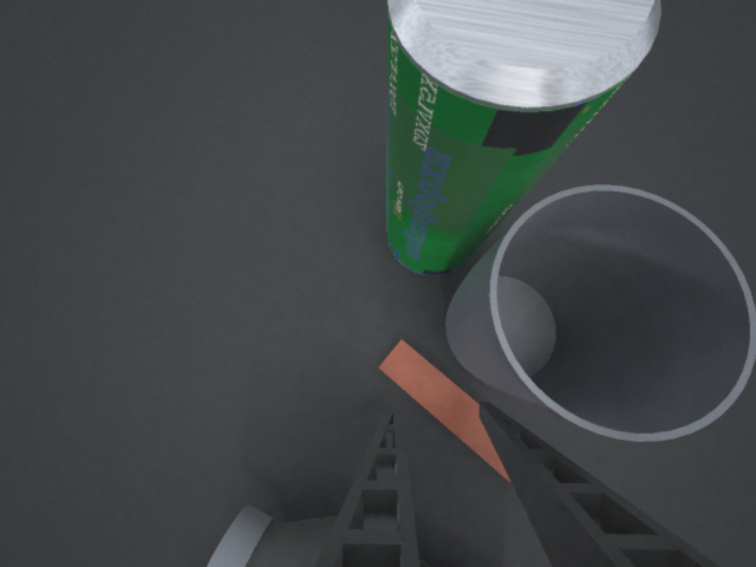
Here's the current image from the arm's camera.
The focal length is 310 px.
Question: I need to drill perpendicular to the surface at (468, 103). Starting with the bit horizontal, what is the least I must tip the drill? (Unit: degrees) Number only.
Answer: 2

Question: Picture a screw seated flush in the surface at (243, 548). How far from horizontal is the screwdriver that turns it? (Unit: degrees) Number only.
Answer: 51

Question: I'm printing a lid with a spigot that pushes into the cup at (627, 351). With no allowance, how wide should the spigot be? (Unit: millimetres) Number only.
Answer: 67

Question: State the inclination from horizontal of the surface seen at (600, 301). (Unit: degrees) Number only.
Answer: 87

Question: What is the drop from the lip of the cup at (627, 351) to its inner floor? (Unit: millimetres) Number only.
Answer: 89

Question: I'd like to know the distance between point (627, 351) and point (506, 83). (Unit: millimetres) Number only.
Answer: 118

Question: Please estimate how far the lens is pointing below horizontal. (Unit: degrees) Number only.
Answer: 77

